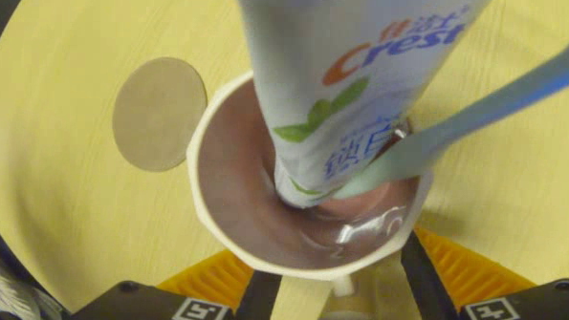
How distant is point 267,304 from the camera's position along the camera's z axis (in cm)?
11.0

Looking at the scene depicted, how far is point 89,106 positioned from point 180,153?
0.126m

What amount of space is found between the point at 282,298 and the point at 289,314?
1.6 centimetres

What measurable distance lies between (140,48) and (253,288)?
0.234m

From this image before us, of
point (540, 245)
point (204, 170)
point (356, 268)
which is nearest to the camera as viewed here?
point (356, 268)

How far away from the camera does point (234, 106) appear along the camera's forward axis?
4.15 inches

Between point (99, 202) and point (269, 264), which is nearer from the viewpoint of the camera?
point (269, 264)

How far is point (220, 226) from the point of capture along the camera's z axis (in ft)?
0.329

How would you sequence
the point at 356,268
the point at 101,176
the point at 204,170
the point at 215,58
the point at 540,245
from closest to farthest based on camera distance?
the point at 356,268 → the point at 204,170 → the point at 540,245 → the point at 215,58 → the point at 101,176

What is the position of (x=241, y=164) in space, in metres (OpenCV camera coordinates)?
(-0.017, 0.003, 0.123)

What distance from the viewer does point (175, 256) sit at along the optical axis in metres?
0.217

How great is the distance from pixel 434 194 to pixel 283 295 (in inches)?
4.98

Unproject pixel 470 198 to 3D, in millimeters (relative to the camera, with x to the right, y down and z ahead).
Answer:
(111, 32, 162)

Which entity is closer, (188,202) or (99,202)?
(188,202)

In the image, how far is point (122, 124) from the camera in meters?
0.233

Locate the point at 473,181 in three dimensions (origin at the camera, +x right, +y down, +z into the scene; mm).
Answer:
(113, 20, 162)

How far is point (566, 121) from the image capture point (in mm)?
141

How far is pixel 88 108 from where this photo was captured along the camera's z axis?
0.248 metres

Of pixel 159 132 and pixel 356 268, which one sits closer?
pixel 356 268

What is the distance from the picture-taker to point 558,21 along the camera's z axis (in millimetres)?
139

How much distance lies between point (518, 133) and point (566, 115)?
0.148ft

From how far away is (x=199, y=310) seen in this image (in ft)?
0.263

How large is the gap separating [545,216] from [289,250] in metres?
0.167
